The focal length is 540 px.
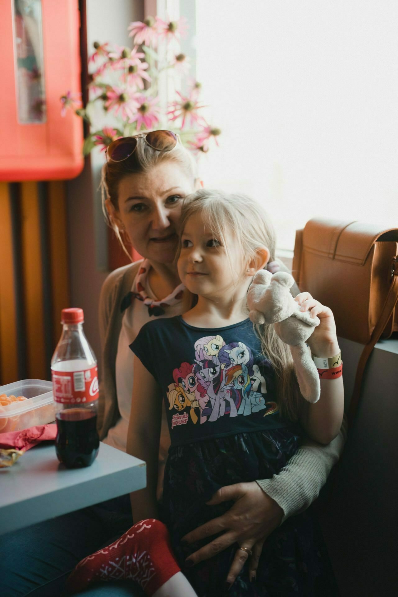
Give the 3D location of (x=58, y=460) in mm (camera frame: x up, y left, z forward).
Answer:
(-249, 215, 835)

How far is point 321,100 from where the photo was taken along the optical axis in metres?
1.51

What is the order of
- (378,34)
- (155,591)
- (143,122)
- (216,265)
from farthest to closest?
(143,122), (378,34), (216,265), (155,591)

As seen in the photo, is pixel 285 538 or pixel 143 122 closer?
pixel 285 538

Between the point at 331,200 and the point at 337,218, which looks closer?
the point at 337,218

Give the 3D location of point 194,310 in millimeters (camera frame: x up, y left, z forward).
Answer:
(-26, 11, 1165)

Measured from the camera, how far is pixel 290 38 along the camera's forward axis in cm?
158

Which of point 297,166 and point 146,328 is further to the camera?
point 297,166

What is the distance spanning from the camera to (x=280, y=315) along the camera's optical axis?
0.88 m

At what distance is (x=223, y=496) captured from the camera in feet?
3.29

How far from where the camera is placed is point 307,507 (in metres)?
1.02

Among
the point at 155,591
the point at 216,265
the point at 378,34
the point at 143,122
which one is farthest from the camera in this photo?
the point at 143,122

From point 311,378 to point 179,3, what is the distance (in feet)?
5.13

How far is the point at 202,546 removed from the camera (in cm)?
100

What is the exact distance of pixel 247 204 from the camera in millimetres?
1142

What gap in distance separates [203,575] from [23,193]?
1.52 metres

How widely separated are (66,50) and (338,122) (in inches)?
38.1

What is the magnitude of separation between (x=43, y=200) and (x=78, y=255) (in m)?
0.26

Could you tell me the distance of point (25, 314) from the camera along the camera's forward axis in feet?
7.02

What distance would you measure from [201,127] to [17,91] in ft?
2.07

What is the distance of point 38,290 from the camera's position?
7.01 ft

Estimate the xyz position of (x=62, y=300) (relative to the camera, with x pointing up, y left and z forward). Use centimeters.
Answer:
(-1, 56, 222)

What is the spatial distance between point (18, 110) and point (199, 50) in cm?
66
